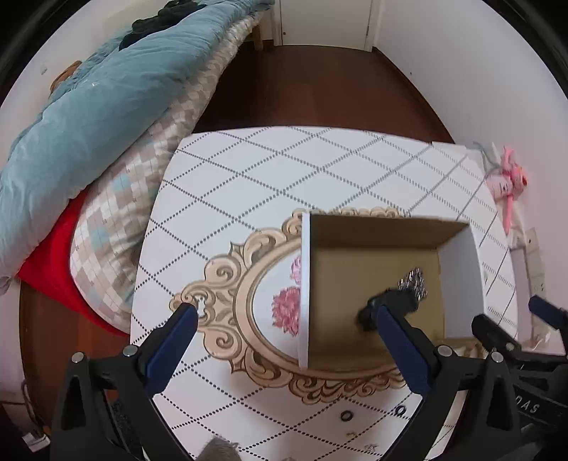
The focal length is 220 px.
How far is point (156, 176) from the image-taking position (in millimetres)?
302

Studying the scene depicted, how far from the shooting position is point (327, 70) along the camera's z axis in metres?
1.167

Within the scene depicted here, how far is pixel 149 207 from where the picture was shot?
0.969ft

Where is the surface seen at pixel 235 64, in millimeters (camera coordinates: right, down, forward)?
(-395, -1381, 1252)

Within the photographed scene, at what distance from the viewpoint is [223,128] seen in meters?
0.930

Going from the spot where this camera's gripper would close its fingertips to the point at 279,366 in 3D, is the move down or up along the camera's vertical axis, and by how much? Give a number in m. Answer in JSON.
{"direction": "down", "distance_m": 0.089}

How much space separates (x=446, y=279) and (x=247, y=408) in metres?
0.260

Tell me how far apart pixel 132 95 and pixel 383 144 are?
1.346 feet

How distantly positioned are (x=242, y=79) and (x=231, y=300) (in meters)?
1.464

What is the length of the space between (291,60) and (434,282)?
5.805ft

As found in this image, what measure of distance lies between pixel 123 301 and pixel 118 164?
0.216 metres

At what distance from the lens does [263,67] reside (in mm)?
1200

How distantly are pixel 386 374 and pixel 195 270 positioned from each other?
238 mm

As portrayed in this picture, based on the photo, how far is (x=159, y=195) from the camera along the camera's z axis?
26.6 cm

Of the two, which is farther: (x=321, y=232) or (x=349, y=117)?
(x=349, y=117)

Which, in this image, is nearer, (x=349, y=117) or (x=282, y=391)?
(x=282, y=391)

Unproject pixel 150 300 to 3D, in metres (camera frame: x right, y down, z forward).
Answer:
(-0.158, 0.070, 0.213)

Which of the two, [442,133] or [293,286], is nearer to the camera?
[293,286]

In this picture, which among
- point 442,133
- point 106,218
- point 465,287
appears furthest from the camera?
point 442,133

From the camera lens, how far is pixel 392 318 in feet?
0.301

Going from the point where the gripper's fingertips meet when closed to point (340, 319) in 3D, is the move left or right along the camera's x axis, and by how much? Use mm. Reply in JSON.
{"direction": "right", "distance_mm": 56}

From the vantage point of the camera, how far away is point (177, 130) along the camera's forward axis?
0.340 metres

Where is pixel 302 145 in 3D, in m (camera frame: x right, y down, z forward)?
(0.025, -0.137, 0.289)

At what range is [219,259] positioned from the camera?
0.231 meters

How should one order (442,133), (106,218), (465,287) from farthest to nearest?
1. (442,133)
2. (106,218)
3. (465,287)

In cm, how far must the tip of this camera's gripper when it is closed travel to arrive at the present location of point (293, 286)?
8.9

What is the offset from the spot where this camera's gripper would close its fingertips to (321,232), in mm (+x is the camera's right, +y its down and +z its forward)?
(33, -43, 68)
